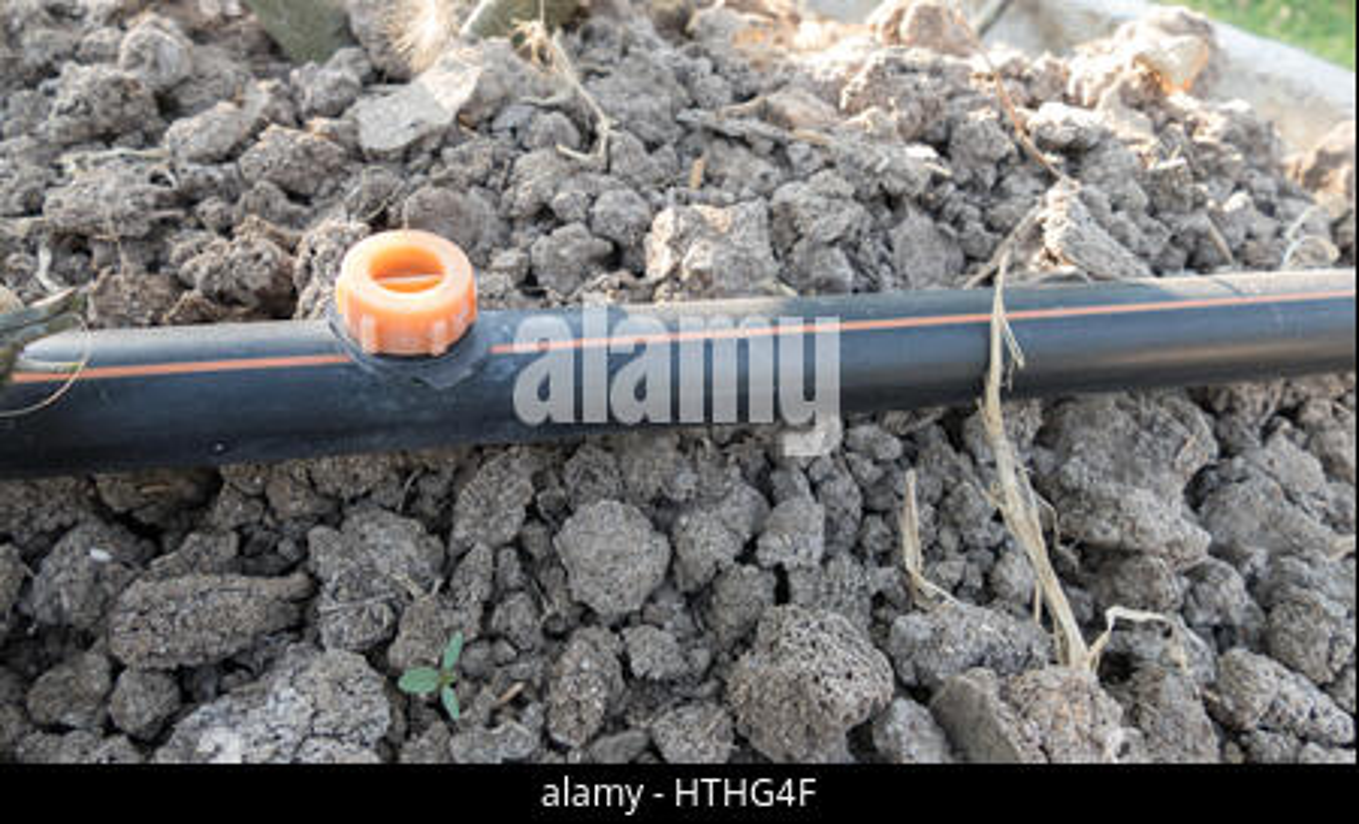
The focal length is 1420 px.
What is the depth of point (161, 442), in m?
0.296
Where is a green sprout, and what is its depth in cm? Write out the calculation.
Position in the image: (436, 677)
Endpoints: (424, 695), (460, 632)
Size in pixels = sqrt((460 - 424)^2 + (695 - 632)^2) = 73 px
Real size: about 1.5 cm
Distance from the camera = focal length * real size / size in pixels = 1420 * 1.5 / 73 = 29.2 cm
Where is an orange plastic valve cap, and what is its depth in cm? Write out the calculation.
Position in the image: (406, 294)
Endpoints: (336, 288), (475, 300)
Size in pixels = sqrt((475 - 336)^2 + (300 - 288)^2) = 140 px
Real size: about 2.9 cm
Distance from the camera = focal length * real size / size in pixels = 1420 * 2.9 / 140 = 29.4 cm
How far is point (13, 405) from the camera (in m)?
0.286
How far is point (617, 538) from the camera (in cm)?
31.6
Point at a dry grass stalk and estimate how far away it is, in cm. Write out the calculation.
Position in the image: (1022, 490)
Endpoints: (1004, 258), (1067, 665)
Size in pixels = sqrt((1067 - 1004)^2 + (665 - 258)^2) = 412 px
Real size: about 10.0 cm
Distance from the camera = focal length * real size / size in pixels = 1420 * 10.0 / 412 = 34.5 cm
